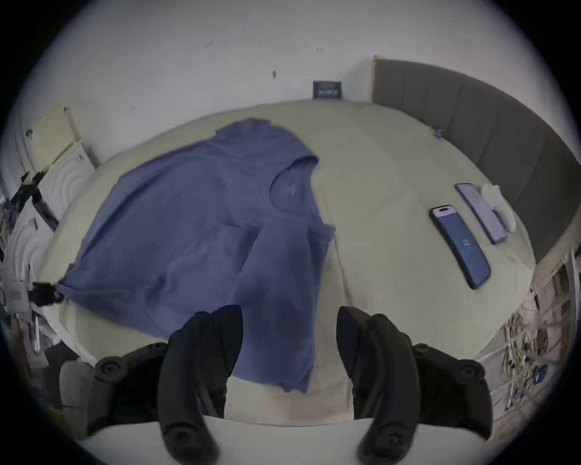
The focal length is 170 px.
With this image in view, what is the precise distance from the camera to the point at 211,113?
0.781 meters

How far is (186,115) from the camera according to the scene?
30.55 inches

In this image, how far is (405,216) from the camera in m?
0.219

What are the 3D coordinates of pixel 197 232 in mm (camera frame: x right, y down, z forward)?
(-157, -1, 262)

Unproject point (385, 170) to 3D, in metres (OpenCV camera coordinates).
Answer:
(0.182, -0.120, 0.284)

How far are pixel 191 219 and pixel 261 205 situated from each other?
0.142m

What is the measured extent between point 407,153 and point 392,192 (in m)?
0.179

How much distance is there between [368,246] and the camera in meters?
0.197

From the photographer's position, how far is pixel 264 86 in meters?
0.747

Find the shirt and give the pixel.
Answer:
(188, 235)

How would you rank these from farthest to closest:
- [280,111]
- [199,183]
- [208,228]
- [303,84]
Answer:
[303,84] → [280,111] → [199,183] → [208,228]

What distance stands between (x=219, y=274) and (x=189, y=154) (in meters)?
0.336

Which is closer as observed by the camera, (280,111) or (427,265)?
(427,265)

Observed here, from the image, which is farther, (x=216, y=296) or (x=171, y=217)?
(x=171, y=217)

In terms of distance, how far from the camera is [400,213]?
22.3 centimetres

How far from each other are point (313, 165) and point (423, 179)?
227 millimetres

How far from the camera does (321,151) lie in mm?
329

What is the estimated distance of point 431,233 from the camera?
0.201m
